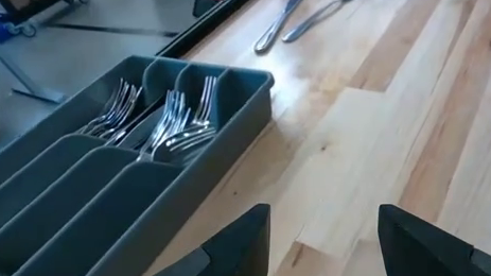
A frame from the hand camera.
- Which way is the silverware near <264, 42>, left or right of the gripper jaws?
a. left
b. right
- a
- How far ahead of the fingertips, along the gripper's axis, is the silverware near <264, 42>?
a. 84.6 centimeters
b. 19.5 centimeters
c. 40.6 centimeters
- c
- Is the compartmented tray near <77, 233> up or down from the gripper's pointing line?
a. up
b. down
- b
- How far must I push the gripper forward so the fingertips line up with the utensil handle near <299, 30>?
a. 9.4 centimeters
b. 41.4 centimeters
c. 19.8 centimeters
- b
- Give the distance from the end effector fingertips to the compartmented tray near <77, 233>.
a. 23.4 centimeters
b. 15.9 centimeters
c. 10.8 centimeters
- a
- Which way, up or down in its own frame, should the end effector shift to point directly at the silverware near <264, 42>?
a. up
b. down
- a
